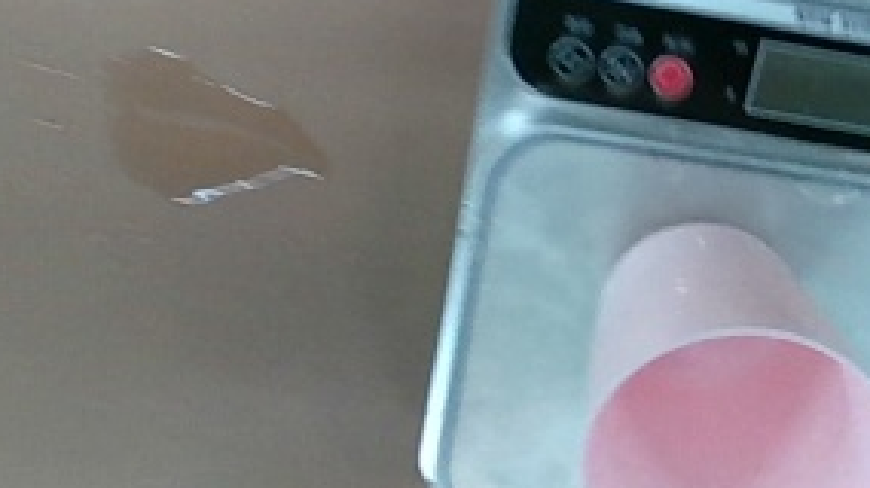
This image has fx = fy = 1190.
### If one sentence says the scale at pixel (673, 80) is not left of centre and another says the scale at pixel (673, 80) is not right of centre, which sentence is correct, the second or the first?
the first

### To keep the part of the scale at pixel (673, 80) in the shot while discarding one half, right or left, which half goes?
left

